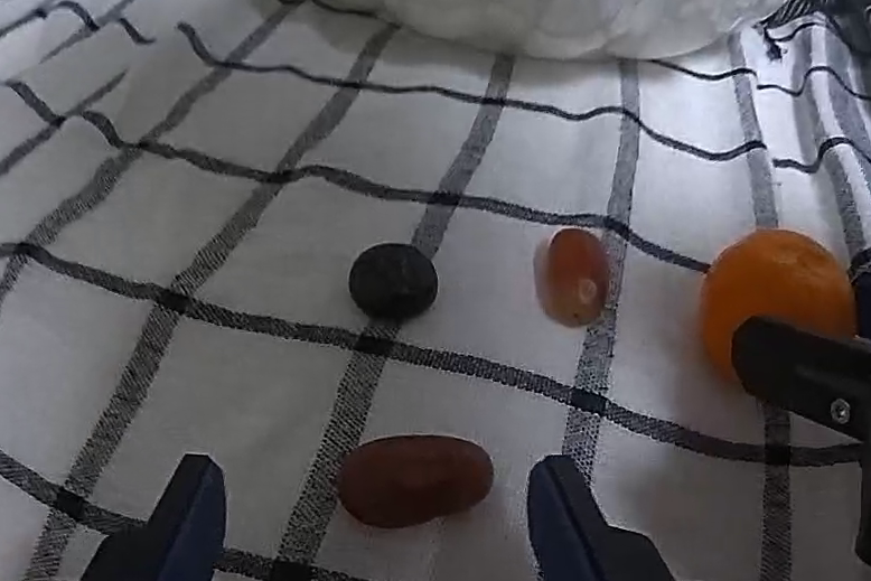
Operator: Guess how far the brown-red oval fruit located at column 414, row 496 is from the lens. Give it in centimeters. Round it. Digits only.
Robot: 13
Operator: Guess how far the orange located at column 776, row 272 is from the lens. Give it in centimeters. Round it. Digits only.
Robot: 15
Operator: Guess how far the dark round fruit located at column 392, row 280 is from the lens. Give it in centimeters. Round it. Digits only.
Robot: 17
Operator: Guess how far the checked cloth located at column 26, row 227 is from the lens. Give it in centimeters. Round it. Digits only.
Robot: 20
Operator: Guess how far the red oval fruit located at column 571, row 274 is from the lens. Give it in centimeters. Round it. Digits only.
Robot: 18
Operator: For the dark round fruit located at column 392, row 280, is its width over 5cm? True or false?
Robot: False
